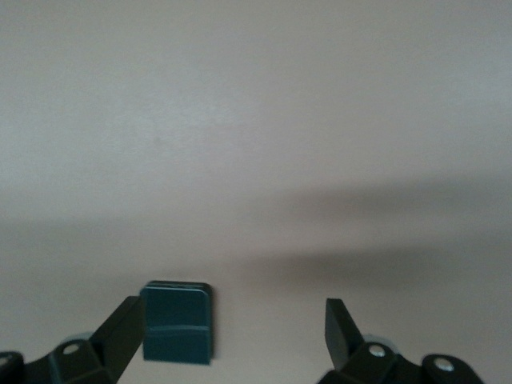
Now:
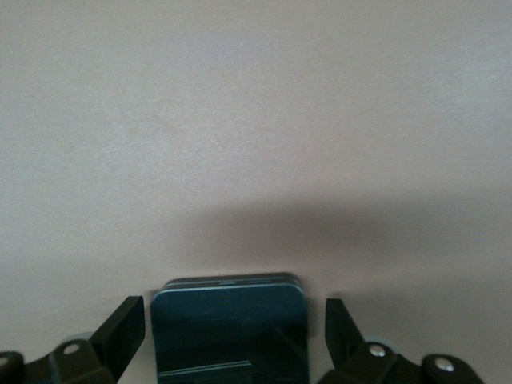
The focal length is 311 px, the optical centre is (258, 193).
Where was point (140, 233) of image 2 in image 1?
[135, 258]
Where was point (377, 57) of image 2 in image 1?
[253, 183]
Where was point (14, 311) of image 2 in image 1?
[77, 289]
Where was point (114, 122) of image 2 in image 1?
[124, 204]
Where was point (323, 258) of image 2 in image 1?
[222, 279]
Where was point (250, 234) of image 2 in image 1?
[187, 264]
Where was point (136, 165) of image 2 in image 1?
[134, 226]
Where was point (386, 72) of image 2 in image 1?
[257, 191]
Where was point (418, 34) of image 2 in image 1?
[275, 173]
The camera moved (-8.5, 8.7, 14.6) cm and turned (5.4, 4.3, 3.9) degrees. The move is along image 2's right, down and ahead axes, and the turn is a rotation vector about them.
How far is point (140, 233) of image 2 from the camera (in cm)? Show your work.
Same point in image 1: (135, 258)
Lens distortion: small
Corrected for the turn = (135, 258) rotated by (-5.4, -4.3, -3.9) degrees = (110, 302)
Shift in y = 302 − 233 = 69 px
Pixels from centre = 302 − 193 = 109 px
Depth = (focal length × move down − pixels from centre × move ahead) ÷ shift = (311 × 8.7 − 109 × 14.6) ÷ 69 = (2705.7 − 1591.4) ÷ 69 = 1114.3 ÷ 69 = 16.1 cm
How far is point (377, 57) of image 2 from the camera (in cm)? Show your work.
Same point in image 1: (253, 183)
Lens distortion: small
Corrected for the turn = (253, 183) rotated by (-5.4, -4.3, -3.9) degrees = (230, 214)
Shift in y = 214 − 57 = 157 px
Pixels from centre = 214 − 193 = 21 px
Depth = (focal length × move down − pixels from centre × move ahead) ÷ shift = (311 × 8.7 − 21 × 14.6) ÷ 157 = (2705.7 − 306.6) ÷ 157 = 2399.1 ÷ 157 = 15.3 cm
